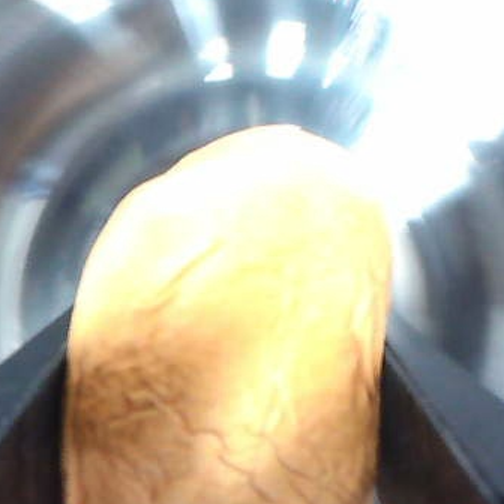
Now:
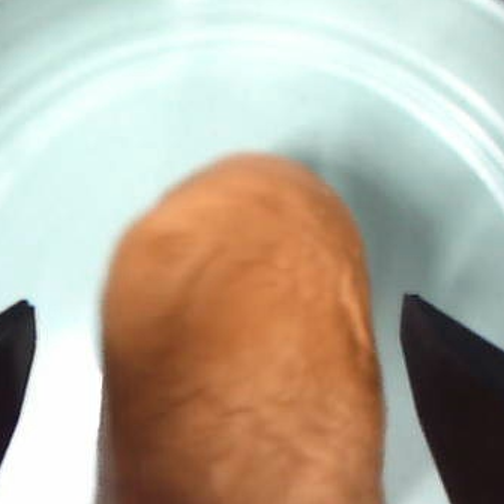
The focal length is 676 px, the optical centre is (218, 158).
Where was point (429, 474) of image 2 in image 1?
out of view
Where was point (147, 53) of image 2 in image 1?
out of view
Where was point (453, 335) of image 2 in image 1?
on the gripper
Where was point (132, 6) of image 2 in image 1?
out of view
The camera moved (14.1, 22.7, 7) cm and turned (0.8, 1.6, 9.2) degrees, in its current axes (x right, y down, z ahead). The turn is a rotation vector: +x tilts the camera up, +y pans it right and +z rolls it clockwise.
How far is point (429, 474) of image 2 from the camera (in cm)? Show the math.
Same point in image 1: out of view, so can't triangulate
Depth by eye ≈ 14.7 cm
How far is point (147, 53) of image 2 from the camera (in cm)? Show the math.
Same point in image 1: out of view, so can't triangulate
Depth by eye ≈ 17.0 cm
